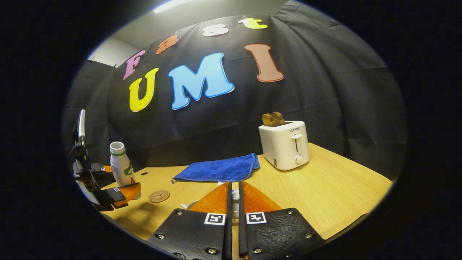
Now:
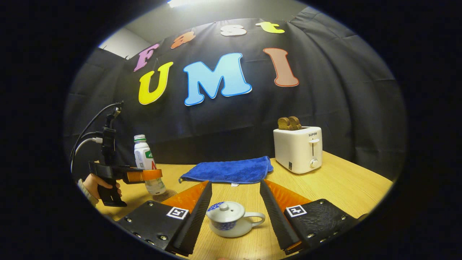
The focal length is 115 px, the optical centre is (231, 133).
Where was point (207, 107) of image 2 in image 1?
[193, 109]
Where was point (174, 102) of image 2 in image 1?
[162, 107]
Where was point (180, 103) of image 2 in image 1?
[168, 108]
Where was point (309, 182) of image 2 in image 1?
[294, 180]
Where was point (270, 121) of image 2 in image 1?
[256, 118]
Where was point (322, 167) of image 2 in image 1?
[309, 163]
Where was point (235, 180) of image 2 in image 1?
[221, 178]
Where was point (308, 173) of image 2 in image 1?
[294, 169]
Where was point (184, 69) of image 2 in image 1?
[169, 74]
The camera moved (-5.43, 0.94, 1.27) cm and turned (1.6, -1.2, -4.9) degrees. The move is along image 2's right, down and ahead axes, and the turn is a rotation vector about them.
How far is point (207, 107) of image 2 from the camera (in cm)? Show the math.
Same point in image 1: (193, 109)
Lens distortion: too large to triangulate
Depth by eye ≈ 58.2 cm
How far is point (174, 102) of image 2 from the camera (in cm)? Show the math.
Same point in image 1: (162, 107)
Lens distortion: too large to triangulate
Depth by eye ≈ 60.4 cm
